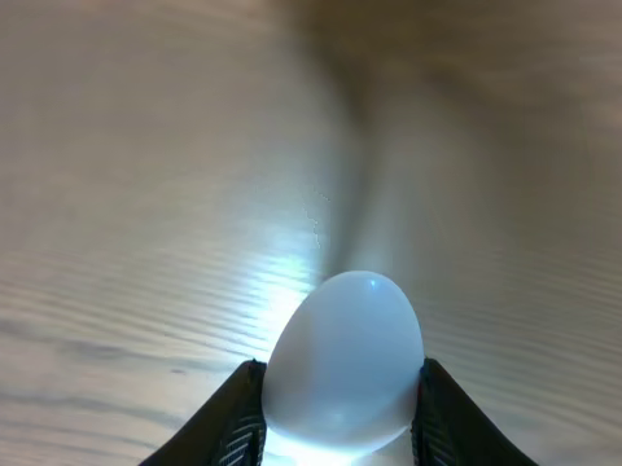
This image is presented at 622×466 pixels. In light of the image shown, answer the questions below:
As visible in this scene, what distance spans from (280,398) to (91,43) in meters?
0.217

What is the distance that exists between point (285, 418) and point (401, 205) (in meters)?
0.163

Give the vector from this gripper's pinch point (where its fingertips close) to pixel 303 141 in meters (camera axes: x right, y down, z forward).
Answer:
(-0.008, -0.083, 0.130)

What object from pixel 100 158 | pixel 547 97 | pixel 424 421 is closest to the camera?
pixel 424 421

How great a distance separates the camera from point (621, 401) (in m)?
0.250

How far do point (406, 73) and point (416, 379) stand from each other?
17.2cm

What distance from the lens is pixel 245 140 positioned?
0.748 feet

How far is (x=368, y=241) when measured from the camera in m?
0.237

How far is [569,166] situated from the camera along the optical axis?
21.7 cm

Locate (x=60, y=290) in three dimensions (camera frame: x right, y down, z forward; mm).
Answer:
(-151, 35, 261)

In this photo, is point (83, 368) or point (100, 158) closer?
point (100, 158)

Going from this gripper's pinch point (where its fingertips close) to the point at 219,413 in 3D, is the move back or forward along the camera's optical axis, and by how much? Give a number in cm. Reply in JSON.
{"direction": "back", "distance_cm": 2.7}

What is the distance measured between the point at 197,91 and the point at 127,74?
0.037 m

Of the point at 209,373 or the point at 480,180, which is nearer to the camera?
the point at 480,180

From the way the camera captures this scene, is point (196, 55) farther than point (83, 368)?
No

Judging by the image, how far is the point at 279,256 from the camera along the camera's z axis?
243mm

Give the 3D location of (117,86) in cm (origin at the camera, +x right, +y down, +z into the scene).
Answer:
(-10.2, -7.7, 22.6)

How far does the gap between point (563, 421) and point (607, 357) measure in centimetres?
5.0

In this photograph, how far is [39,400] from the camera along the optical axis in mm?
283

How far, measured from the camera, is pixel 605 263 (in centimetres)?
22.9

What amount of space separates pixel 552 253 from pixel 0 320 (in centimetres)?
33.4

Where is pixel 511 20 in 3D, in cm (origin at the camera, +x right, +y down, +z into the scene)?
(9.9, -10.5, 20.1)

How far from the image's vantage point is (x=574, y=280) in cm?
23.3

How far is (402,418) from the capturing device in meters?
0.086

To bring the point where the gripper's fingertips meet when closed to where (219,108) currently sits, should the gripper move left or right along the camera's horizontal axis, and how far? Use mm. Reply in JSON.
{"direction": "left", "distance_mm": 52}

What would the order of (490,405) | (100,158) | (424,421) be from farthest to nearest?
(490,405) → (100,158) → (424,421)

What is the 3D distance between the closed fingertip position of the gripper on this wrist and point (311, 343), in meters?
0.016
